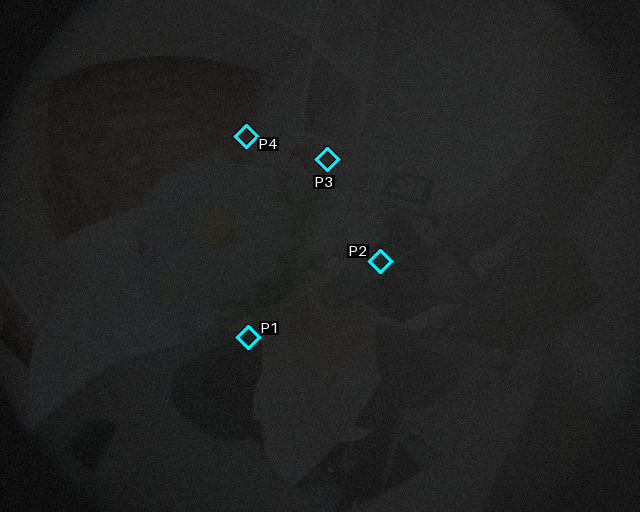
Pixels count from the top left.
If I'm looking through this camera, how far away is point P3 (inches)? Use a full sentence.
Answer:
The estimated depth of point P3 from the camera is 22.9 inches.
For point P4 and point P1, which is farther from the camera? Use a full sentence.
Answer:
For point P4 versus point P1, the deeper object is point P4.
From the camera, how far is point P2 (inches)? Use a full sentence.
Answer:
The image puts point P2 at a depth of 5.4 inches.
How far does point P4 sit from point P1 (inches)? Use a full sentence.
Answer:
Point P4 lies at a distance from point P1 of about 27.0 inches.
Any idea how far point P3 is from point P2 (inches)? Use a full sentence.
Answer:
As the crow flies, point P3 to point P2 is 23.9 inches.
